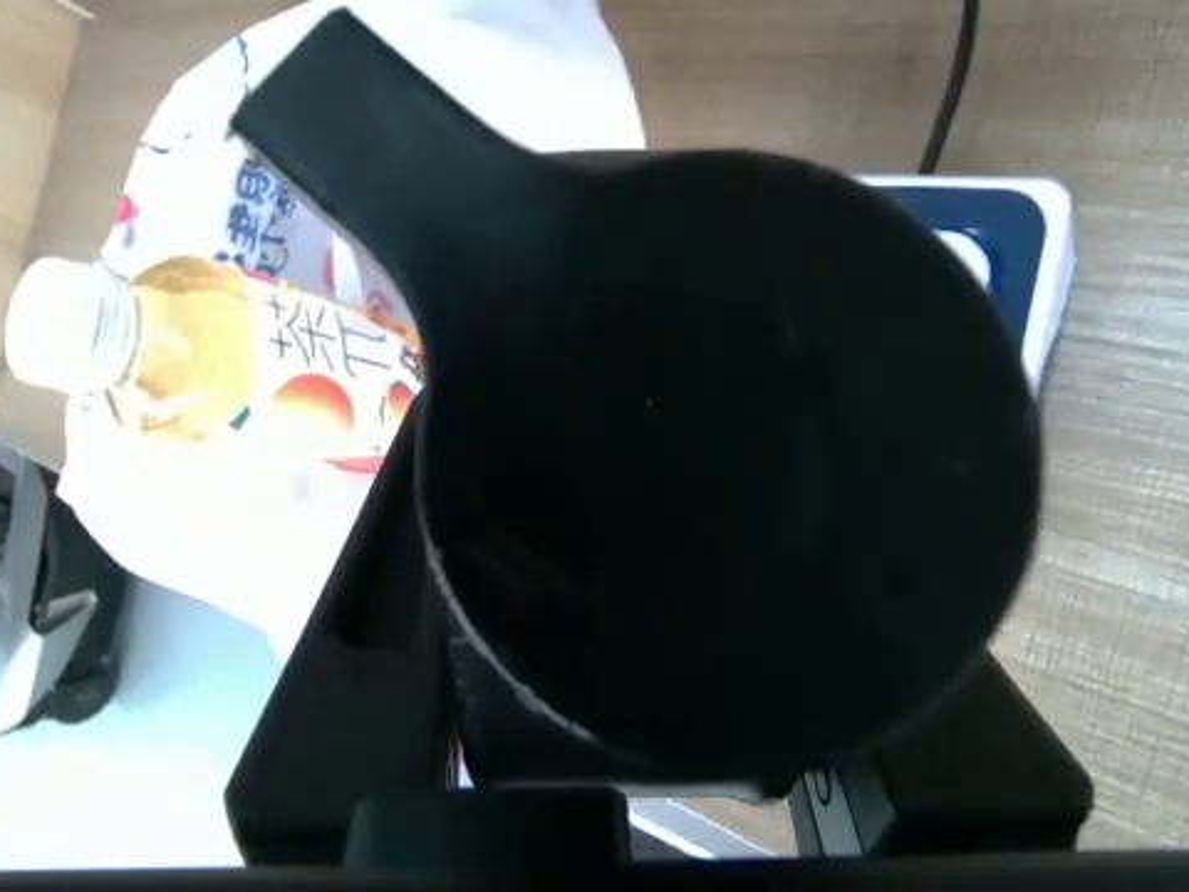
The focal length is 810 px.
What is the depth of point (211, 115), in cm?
40.0
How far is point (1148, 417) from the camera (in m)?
0.233
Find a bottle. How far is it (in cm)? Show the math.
Pixel: (214, 355)
Edges: (198, 441), (228, 265)
Apparent size = √((228 − 198)² + (441 − 265)²) = 179 px
True size ≈ 6.1 cm
Depth = focal length × true size / apparent size = 810 × 6.1 / 179 = 27.6 cm
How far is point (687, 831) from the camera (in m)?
0.291
